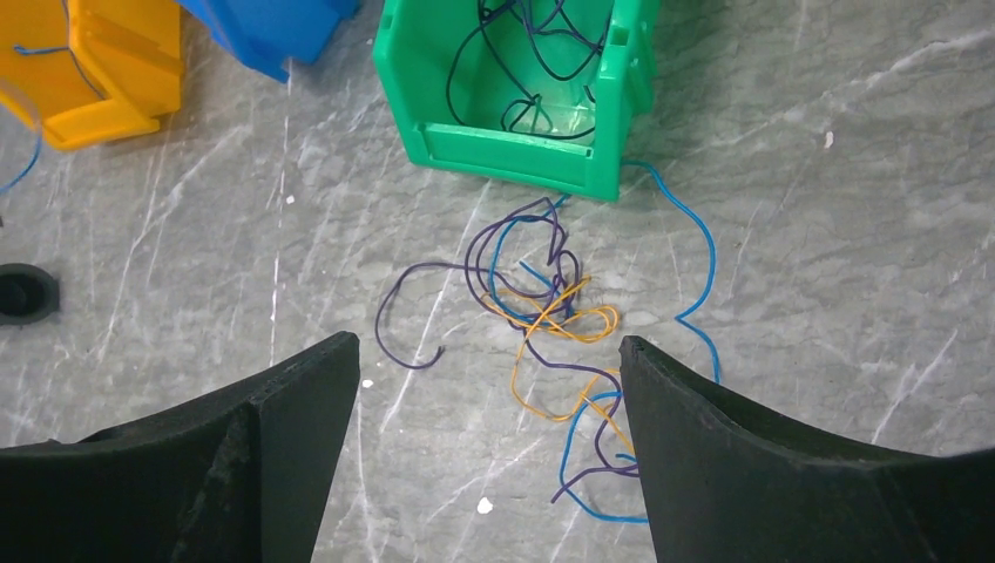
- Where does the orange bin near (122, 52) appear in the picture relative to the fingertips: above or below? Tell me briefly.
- In the picture, the orange bin near (122, 52) is above the fingertips.
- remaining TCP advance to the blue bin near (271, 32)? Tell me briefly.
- About 23.6cm.
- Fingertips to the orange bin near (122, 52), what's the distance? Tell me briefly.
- 39.1cm from the fingertips.
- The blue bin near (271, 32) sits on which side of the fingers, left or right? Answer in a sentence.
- The answer is left.
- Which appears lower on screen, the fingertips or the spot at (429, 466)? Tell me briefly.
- In the picture, the spot at (429, 466) appears lower than the fingertips.
